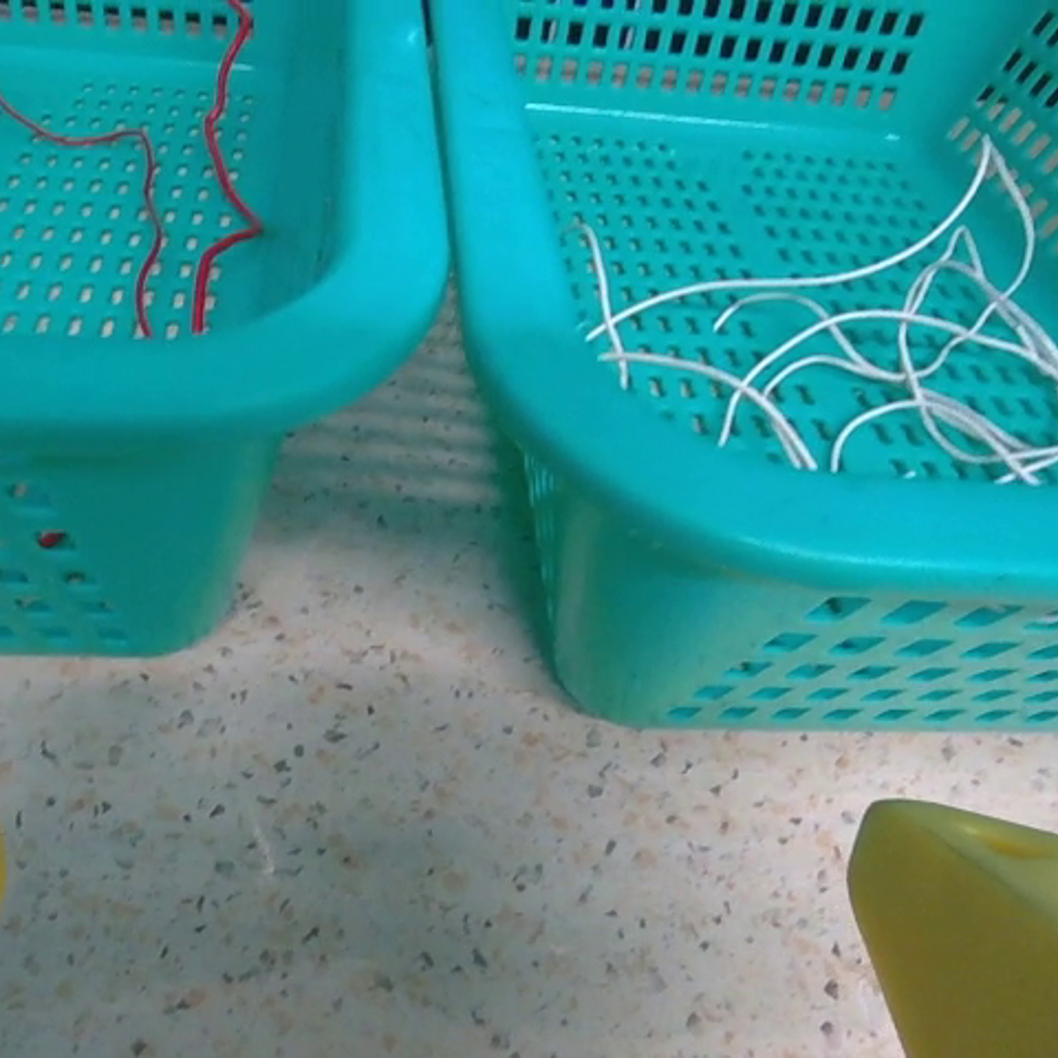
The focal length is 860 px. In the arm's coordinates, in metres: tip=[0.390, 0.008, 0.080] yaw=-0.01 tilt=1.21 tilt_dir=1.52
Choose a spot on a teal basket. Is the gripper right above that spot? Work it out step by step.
Teal basket: pixel (728, 137)
Going straight down, the gripper lands at: (379, 1002)
Error right in the image ≈ 0.133 m
Error up in the image ≈ 0.326 m
Image right, in the arm's axes = (cos(yaw), sin(yaw)) = (cos(-0.01), sin(-0.01)) = (1.000, -0.010)
Image up, in the arm's axes = (-sin(yaw), cos(yaw)) = (0.010, 1.000)
Move = error right × image right + error up × image up = 0.133 × (1.000, -0.010) + 0.326 × (0.010, 1.000) = (0.136, 0.325) m
Goal = tip + move = (0.390, 0.008) + (0.136, 0.325) = (0.526, 0.333) m
Distance to move = √(0.136² + 0.325²) = 0.352 m
Lined up (within 0.02 m)? 0.352 ≥ 0.02, so no
